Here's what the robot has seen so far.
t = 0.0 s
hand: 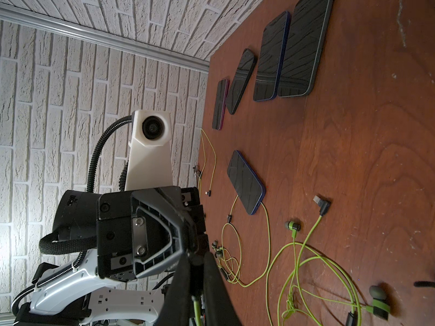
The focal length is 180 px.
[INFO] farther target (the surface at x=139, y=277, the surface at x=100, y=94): The surface at x=100, y=94.
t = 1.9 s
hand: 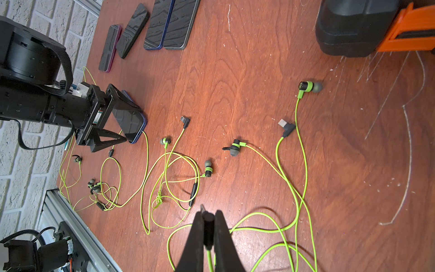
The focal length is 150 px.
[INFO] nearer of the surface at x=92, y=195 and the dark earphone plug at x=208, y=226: The dark earphone plug at x=208, y=226.
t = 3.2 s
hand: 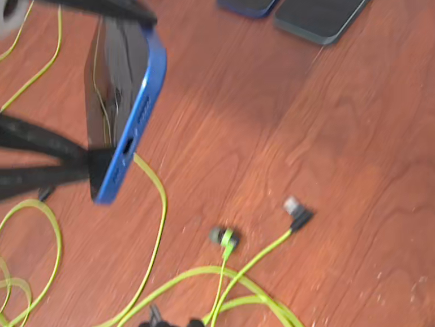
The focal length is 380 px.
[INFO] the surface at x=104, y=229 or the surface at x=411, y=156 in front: The surface at x=411, y=156.
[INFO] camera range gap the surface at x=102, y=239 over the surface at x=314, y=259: 5.8 cm.
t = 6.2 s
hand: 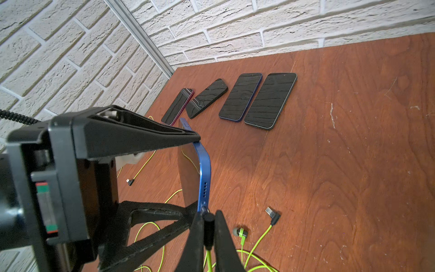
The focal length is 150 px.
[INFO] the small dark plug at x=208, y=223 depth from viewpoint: 8.0 cm.
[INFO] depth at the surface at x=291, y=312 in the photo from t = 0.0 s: 28.1 cm.
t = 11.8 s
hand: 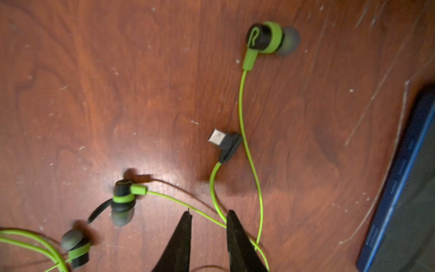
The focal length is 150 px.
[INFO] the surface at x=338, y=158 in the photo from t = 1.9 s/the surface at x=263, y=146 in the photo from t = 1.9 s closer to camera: The surface at x=338, y=158 in the photo from t = 1.9 s.
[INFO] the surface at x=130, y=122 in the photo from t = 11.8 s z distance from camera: 9.3 cm.
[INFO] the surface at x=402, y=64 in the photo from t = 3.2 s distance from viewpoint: 32.6 cm.
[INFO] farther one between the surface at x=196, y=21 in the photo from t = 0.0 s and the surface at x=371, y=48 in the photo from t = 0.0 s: The surface at x=196, y=21 in the photo from t = 0.0 s.
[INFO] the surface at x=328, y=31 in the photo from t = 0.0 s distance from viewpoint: 26.9 cm.
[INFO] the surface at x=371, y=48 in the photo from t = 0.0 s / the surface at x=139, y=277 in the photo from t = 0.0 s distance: 31.7 cm.
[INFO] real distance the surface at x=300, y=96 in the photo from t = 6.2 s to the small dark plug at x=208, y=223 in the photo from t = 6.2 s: 33.1 cm.
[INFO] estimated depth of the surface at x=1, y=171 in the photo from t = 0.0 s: 56.3 cm.
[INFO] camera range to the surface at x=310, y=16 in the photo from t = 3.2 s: 36.5 cm.
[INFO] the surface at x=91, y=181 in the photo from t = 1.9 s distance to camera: 42.8 cm.
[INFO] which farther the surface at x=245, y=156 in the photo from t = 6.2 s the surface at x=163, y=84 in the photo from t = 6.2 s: The surface at x=163, y=84 in the photo from t = 6.2 s.
